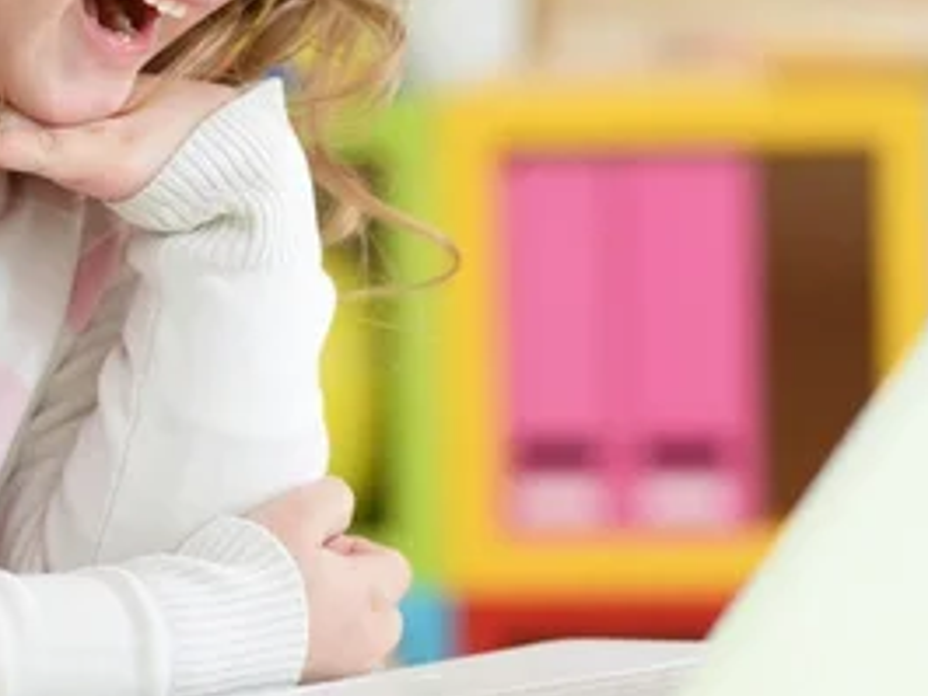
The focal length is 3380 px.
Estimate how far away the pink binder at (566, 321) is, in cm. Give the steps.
Edge pixels: (552, 157), (562, 531)
Physical size ~ 30.2 cm
Size in the image = sqrt((562 - 552)**2 + (531 - 157)**2) = 374 px
Distance = focal length * physical size / size in the image = 3380 * 30.2 / 374 = 272.9 cm
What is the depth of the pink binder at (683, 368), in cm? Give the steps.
Edge pixels: (688, 159), (695, 531)
Physical size ~ 29.9 cm
Size in the image = sqrt((695 - 688)**2 + (531 - 159)**2) = 372 px
Distance = focal length * physical size / size in the image = 3380 * 29.9 / 372 = 271.7 cm
